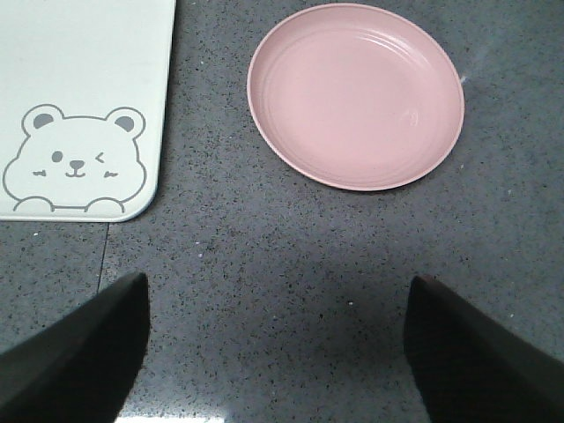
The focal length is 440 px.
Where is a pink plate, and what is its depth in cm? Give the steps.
Pixel: (355, 94)
Endpoints: (248, 96), (463, 96)
Size in the image = 463 - 248 = 215 px
Physical size ≈ 19.7 cm
Distance = focal length × physical size / size in the image = 440 × 19.7 / 215 = 40.3 cm
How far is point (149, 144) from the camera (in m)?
0.390
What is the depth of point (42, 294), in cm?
34.3
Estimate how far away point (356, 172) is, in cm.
39.1
